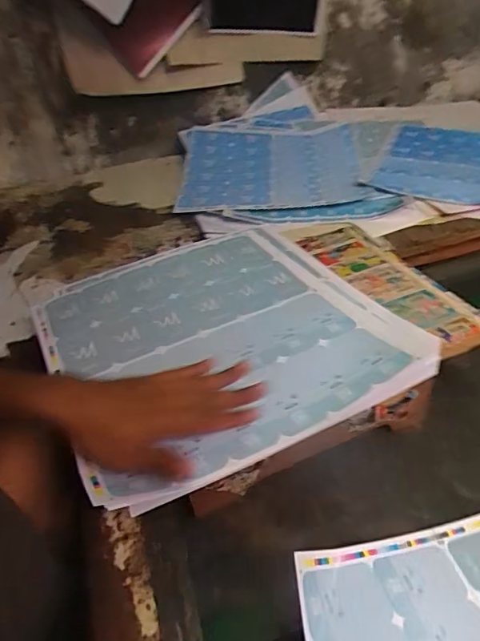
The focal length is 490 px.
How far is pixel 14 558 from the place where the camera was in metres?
0.563

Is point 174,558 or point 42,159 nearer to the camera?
point 174,558

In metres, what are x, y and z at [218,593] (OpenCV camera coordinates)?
(-0.023, 0.293, 0.529)

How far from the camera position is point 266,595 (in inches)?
20.63

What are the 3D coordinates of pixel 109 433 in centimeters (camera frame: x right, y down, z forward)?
(-11.3, 9.8, 42.4)

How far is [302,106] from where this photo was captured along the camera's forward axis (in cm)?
129.5

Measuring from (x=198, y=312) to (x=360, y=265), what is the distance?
28.1 centimetres

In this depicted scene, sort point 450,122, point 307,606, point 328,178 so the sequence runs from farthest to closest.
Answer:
point 450,122, point 328,178, point 307,606

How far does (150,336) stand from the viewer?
62.0 centimetres

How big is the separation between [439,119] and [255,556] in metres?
1.307

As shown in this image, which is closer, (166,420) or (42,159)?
(166,420)

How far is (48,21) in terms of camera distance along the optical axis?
1.095 metres

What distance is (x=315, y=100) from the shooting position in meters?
1.299

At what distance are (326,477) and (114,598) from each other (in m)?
0.279

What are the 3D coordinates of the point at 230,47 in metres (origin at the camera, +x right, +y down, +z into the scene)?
(-0.022, -0.657, 1.185)

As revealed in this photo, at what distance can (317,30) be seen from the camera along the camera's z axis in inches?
46.77

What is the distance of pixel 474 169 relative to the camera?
1.046m

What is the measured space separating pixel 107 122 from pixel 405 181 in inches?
28.85

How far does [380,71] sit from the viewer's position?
1332 millimetres

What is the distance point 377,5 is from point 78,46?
0.725m

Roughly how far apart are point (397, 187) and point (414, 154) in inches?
8.13

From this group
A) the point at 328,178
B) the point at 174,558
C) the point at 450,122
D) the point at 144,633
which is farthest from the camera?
the point at 450,122

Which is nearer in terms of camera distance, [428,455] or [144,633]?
[144,633]
